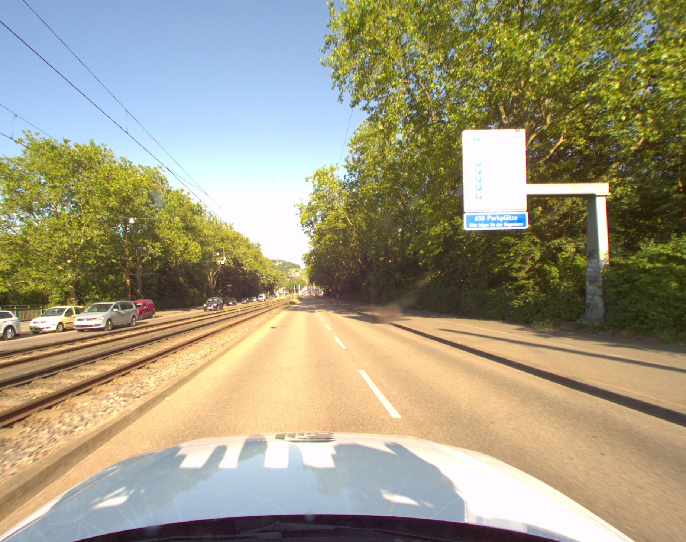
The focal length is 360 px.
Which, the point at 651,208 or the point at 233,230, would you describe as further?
the point at 233,230

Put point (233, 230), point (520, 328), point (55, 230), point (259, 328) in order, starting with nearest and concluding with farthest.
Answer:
point (520, 328) < point (259, 328) < point (55, 230) < point (233, 230)

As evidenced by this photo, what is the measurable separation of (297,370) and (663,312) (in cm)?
943

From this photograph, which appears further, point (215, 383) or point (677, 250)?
point (677, 250)

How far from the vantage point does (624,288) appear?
36.3 feet

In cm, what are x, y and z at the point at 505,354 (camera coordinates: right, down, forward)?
(356, 188, 846)

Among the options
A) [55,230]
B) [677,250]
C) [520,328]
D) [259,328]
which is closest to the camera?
[677,250]

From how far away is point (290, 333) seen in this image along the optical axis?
46.5 feet

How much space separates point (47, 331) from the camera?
18648 mm

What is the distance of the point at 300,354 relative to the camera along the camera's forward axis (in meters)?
9.02

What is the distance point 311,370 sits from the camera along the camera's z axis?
708 centimetres

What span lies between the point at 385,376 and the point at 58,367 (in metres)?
6.53

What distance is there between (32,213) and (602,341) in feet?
123

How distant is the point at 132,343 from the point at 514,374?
32.1 feet

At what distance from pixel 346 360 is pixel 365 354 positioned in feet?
3.48

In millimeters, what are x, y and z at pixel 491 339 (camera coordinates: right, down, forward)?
(4230, 2002, 11023)

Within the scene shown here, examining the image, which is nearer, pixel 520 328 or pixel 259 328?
pixel 520 328

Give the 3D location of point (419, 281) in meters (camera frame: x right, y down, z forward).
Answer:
(6.32, 0.99, 31.94)

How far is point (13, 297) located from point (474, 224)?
124ft

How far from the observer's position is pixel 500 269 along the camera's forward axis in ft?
50.4

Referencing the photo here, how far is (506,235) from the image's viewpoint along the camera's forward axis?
14.9 metres

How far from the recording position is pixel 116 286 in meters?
39.7

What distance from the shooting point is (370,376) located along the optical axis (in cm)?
669
